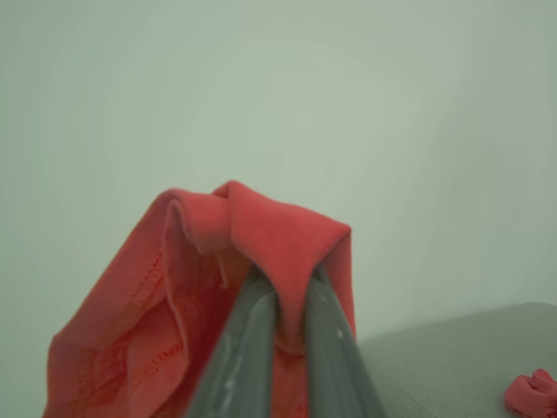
The estimated depth of pixel (336, 211) from the camera is 63 centimeters.
The distance from the camera to pixel (223, 50) comes out to 47 centimeters.
The distance from the camera to pixel (552, 242) comes out to 118 centimeters.
The distance from the camera to pixel (175, 96) is 46 centimeters.
